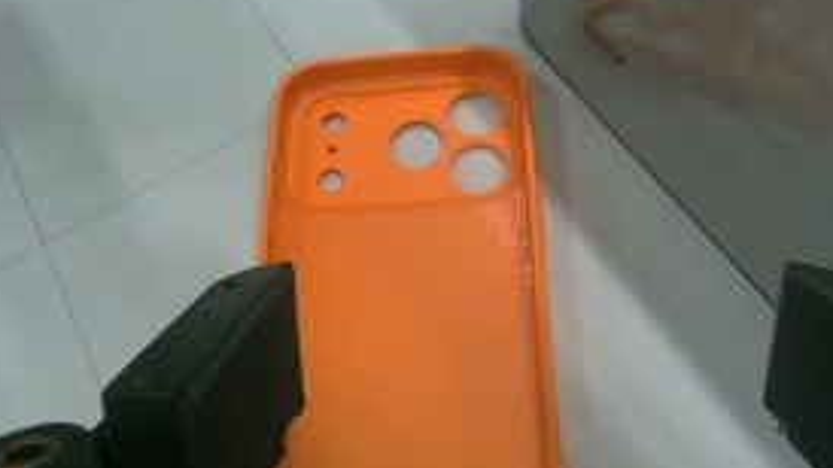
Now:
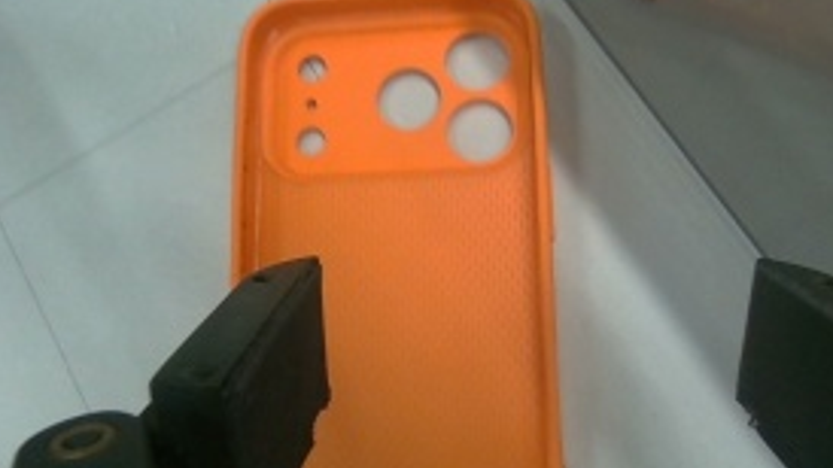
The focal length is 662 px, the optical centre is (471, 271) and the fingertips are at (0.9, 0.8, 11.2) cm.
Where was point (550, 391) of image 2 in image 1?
[546, 386]
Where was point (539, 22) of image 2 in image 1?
[528, 81]
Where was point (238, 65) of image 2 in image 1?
[270, 119]
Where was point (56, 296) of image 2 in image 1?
[93, 316]
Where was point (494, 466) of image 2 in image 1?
[493, 464]
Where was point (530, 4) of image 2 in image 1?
[520, 66]
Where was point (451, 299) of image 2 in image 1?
[453, 309]
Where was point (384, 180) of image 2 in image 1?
[394, 210]
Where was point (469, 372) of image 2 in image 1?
[470, 374]
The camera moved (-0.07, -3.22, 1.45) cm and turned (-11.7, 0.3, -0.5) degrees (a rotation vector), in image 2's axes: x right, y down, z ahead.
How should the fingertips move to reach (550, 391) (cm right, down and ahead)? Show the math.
Same point in image 1: (546, 386)
Lens distortion: small
Without the rotation = (546, 386) rotated by (11.7, -0.3, 0.5) degrees = (541, 250)
Shift in y = 250 − 391 = -141 px
Pixels from centre = 250 − 271 = -21 px
Depth = (focal length × move down − pixels from centre × move ahead) / shift = (662 × (-3.22) − (-21) × 1.45) / (-141) = (-2131.64 − (-30.45)) / (-141) = -2101.19 / (-141) = 14.9 cm
Right of the camera = (x − centre x) × depth / focal length = (550 − 471) × 14.9 / 662 = 1.8 cm
Down from the camera = (y − centre y) × depth / focal length = (391 − 271) × 14.9 / 662 = 2.7 cm
From the fingertips = (right, down, depth) − fingertips = (1.8, 2.7, 14.9) − (0.9, 0.8, 11.2) = (0.9, 1.9, 3.7) cm
If I closed now, would that point be between the fingertips? no
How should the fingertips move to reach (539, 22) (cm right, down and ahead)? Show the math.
Same point in image 1: (528, 81)
Lens distortion: small
Without the rotation = (528, 81) rotated by (11.7, -0.3, 0.5) degrees = (532, -76)
Shift in y = -76 − 22 = -98 px
Pixels from centre = -76 − 271 = -347 px
Depth = (focal length × move down − pixels from centre × move ahead) / shift = (662 × (-3.22) − (-347) × 1.45) / (-98) = (-2131.64 − (-503.15)) / (-98) = -1628.49 / (-98) = 16.6 cm
Right of the camera = (x − centre x) × depth / focal length = (539 − 471) × 16.6 / 662 = 1.7 cm
Down from the camera = (y − centre y) × depth / focal length = (22 − 271) × 16.6 / 662 = -6.2 cm
From the fingertips = (right, down, depth) − fingertips = (1.7, -6.2, 16.6) − (0.9, 0.8, 11.2) = (0.8, -7.0, 5.4) cm
If I closed now, would that point be between the fingertips? no
